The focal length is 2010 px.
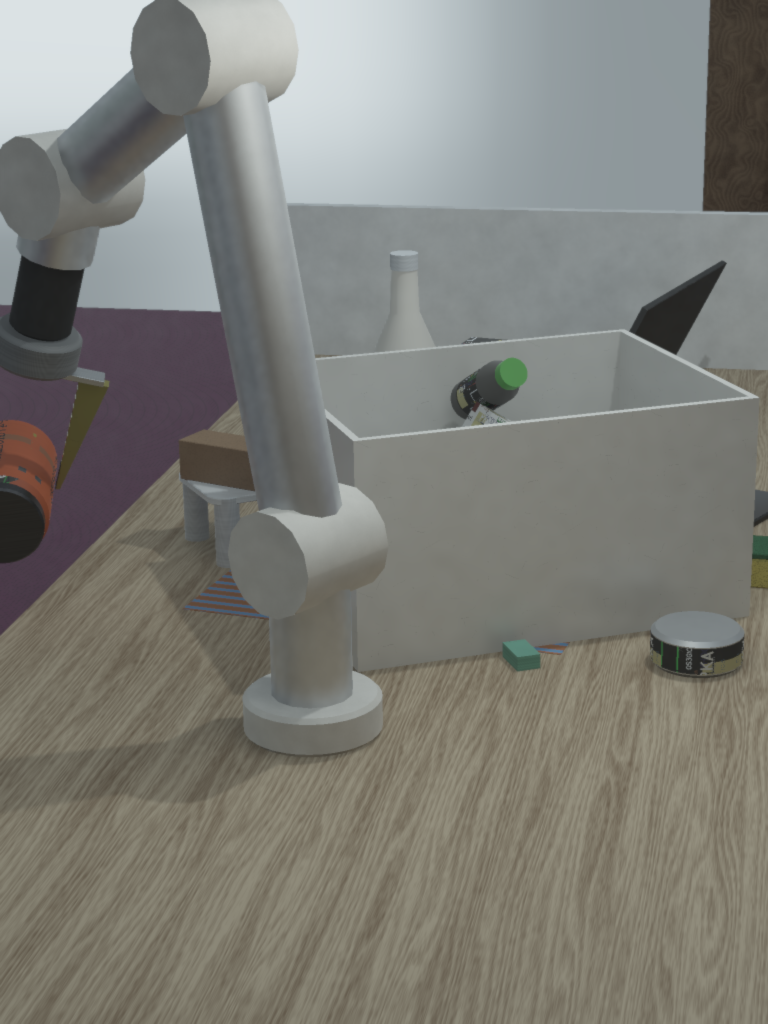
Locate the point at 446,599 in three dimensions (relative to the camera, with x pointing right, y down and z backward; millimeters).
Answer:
(57, 80, -1849)

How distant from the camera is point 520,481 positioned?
1.837 m

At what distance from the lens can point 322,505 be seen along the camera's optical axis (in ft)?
5.379

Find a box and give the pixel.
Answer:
(216, 459)

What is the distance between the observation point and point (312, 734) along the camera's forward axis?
1.663 m

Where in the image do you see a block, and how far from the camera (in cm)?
[521, 655], 183.9 cm

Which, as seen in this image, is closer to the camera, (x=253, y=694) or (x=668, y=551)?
(x=253, y=694)

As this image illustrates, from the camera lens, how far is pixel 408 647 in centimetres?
185.1

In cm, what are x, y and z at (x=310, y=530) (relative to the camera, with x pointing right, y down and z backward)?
(-5.9, 1.5, -162.4)

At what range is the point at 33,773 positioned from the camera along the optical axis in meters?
1.651

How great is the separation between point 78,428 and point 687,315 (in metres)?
1.055

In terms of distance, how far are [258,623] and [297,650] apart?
0.298m

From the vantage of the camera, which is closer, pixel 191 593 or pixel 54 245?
pixel 54 245

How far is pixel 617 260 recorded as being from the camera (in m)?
2.856

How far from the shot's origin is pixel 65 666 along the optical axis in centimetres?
186.6

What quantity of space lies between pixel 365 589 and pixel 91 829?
379 mm

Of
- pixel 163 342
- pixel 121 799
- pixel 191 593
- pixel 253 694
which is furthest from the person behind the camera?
pixel 163 342

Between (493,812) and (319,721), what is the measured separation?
176 mm

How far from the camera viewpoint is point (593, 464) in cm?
185.6
